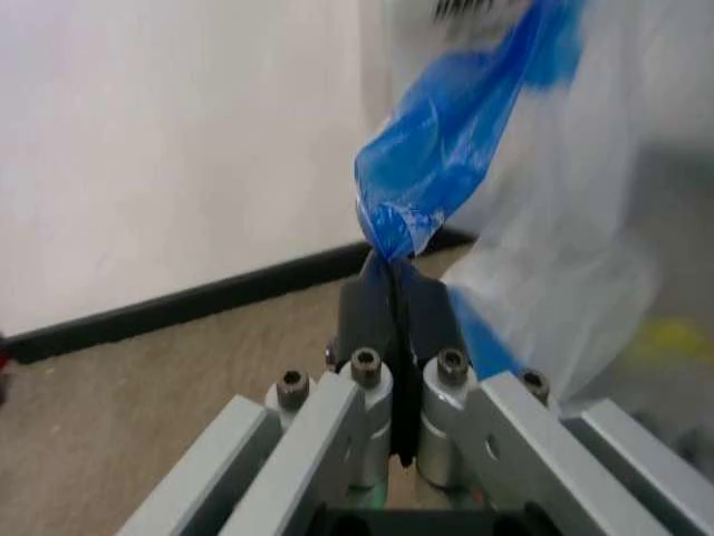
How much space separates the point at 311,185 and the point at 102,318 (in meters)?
0.39

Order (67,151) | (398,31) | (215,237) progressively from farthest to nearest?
(215,237) > (67,151) > (398,31)

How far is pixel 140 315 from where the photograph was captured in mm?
593

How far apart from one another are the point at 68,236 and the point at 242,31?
1.098 ft

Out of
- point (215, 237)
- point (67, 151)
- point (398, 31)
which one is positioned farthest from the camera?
point (215, 237)

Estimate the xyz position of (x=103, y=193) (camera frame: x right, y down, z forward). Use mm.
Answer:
(-336, -77, 477)

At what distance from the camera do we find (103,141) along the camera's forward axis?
441 millimetres

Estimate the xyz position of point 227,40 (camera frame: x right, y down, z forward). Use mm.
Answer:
(-145, -194, 406)

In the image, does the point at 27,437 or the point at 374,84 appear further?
the point at 27,437

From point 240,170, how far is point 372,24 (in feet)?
0.78

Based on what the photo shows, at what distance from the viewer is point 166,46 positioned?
39.9cm

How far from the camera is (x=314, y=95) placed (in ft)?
1.49

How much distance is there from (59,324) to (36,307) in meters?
0.04

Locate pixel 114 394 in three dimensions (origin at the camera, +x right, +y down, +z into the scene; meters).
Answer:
(-0.374, 0.144, 0.555)

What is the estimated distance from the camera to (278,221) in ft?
1.78

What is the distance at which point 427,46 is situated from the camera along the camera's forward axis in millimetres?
380

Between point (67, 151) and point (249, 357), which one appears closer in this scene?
point (67, 151)

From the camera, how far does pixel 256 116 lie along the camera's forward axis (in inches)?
17.95

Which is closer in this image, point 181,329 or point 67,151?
point 67,151

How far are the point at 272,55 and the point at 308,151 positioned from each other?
10.3 cm

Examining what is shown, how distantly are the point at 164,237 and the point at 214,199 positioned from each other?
0.303 ft

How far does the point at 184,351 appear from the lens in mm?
581

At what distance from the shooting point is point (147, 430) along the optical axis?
0.51 meters
